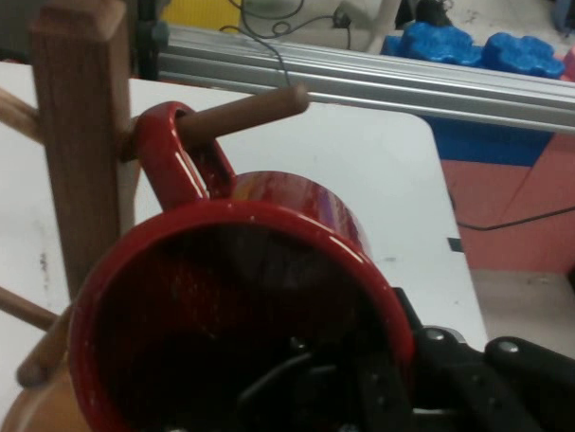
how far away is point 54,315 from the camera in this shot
29.2 cm
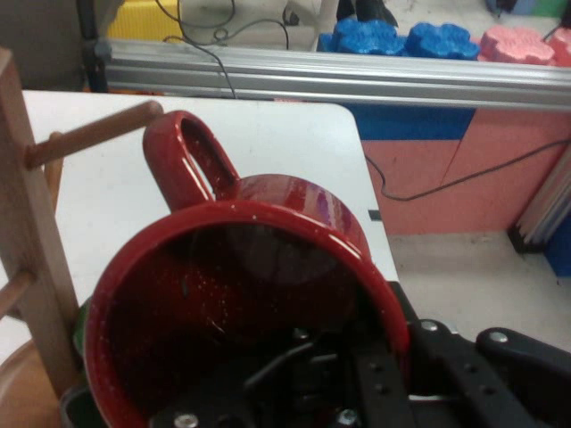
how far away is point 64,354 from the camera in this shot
33.9 cm
